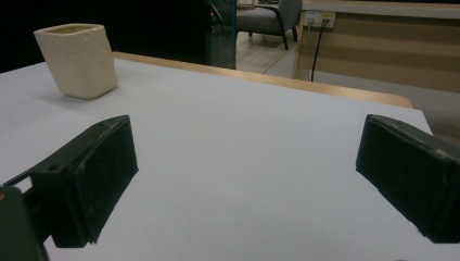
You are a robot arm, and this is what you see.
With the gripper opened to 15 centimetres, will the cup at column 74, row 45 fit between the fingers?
Yes.
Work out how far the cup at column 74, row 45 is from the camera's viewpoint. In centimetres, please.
Depth: 35.3 centimetres.
